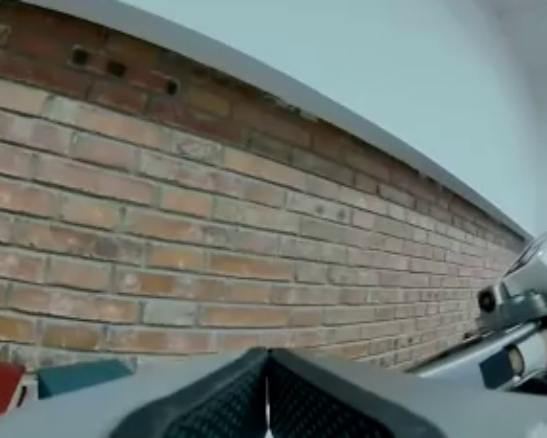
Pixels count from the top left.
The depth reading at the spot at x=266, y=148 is 26.9 inches.
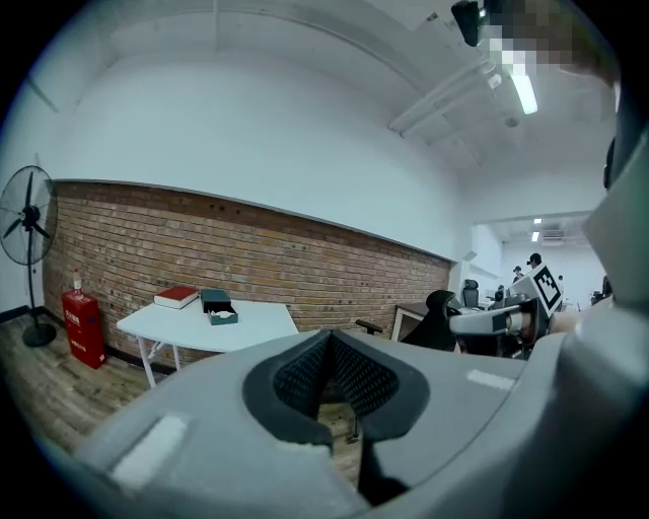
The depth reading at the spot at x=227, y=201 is 37.0 inches.
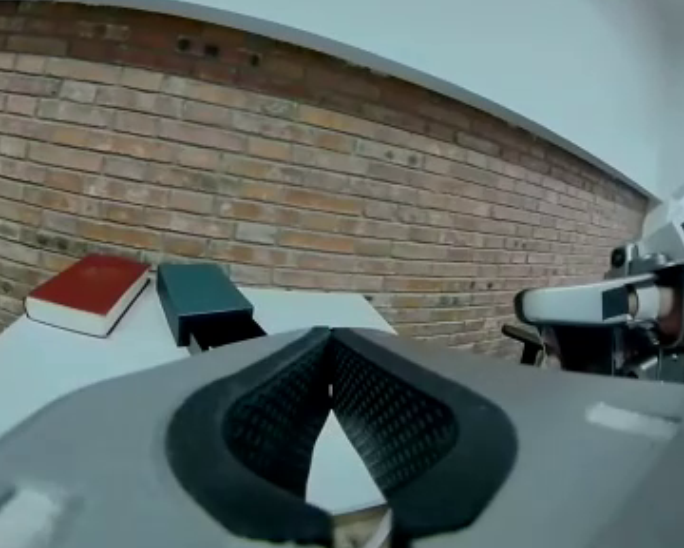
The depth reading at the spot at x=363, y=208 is 33.0 inches.
